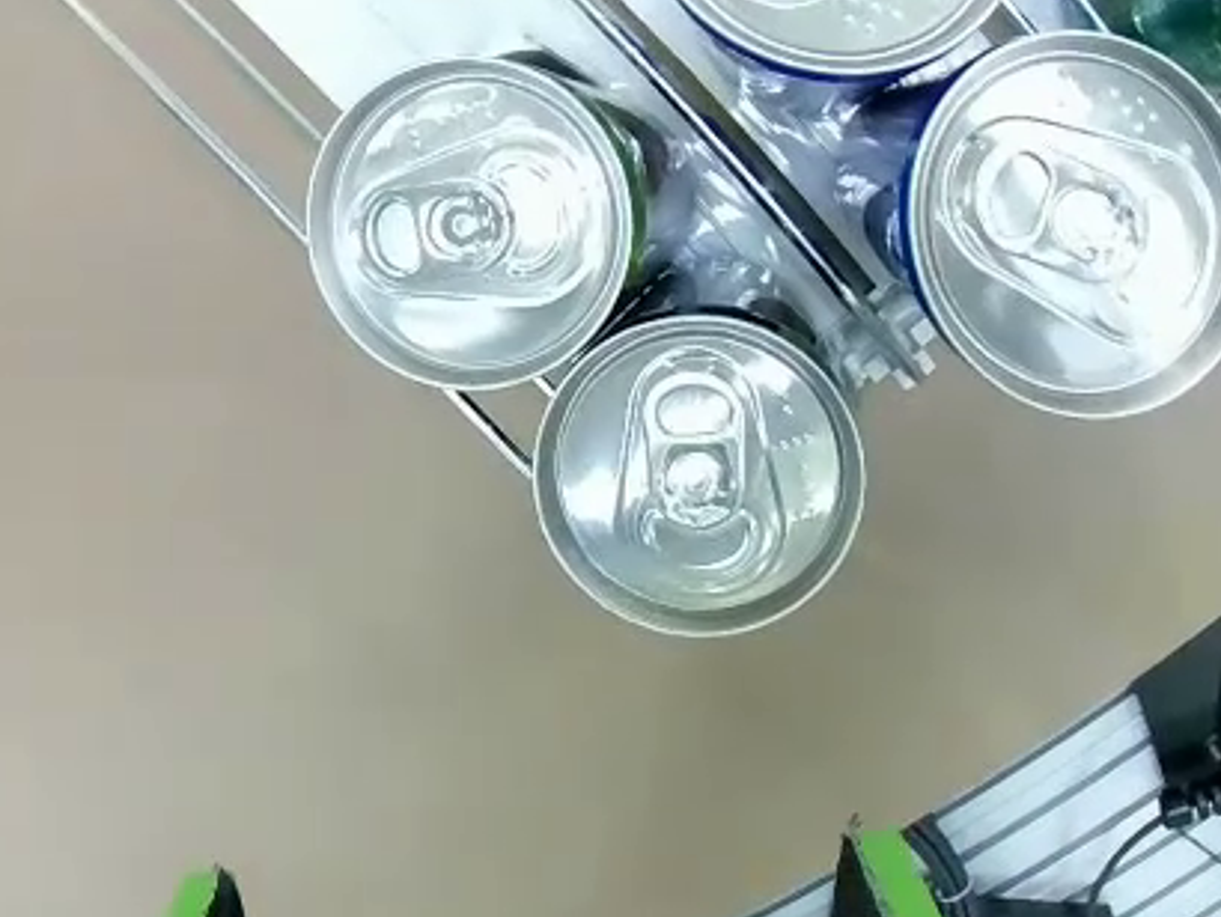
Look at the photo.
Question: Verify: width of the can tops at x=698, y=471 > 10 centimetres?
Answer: No.

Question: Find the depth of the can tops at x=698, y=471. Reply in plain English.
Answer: The depth of the can tops at x=698, y=471 is 6.4 inches.

